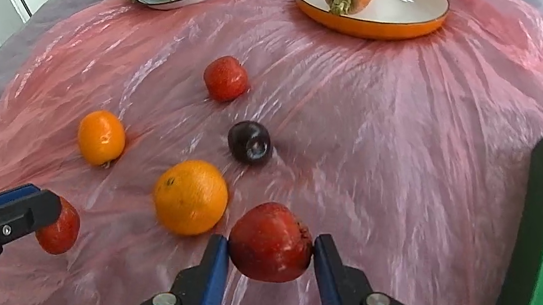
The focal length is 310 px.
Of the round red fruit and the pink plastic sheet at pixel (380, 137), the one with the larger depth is the pink plastic sheet.
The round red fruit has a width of 33 mm.
